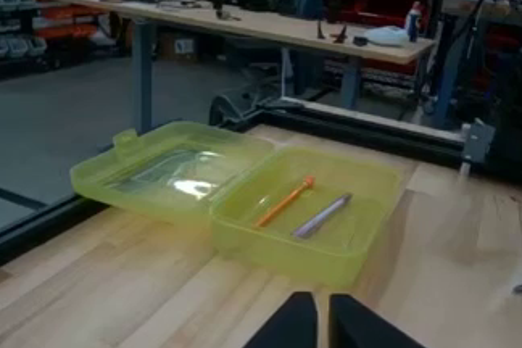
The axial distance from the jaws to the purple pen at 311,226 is 382 mm.
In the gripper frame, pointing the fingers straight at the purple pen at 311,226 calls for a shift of 18 mm right and 112 mm down.
